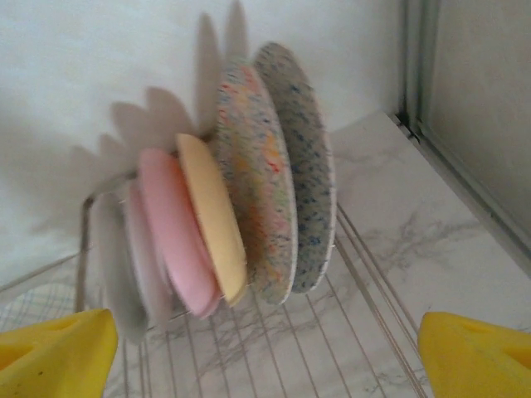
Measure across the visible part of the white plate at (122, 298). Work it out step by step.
True size: about 15.6 cm
Opposite edges: (99, 197), (134, 343)
Size in the image = sqrt((134 - 99)^2 + (343 - 197)^2) = 150 px
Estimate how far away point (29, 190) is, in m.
0.433
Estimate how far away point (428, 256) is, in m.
0.377
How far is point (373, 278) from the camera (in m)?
0.383
